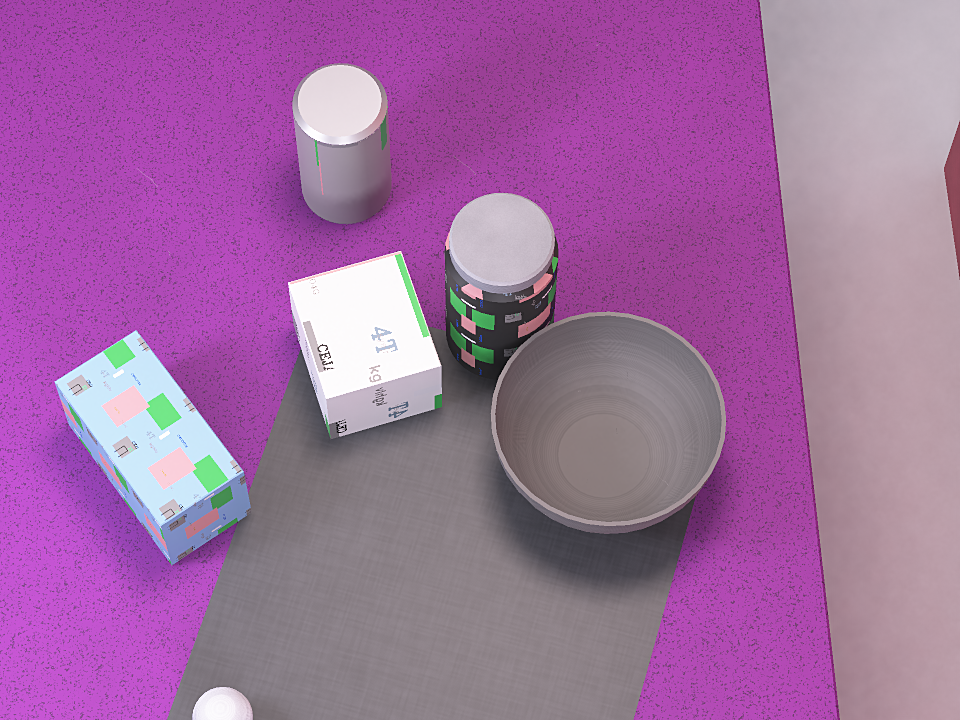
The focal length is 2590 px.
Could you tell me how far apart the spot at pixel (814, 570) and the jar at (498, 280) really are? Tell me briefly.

It's about 0.30 metres.

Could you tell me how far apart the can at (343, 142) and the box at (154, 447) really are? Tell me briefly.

It's about 0.25 metres.

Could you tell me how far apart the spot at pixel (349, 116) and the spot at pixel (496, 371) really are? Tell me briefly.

It's about 0.21 metres.

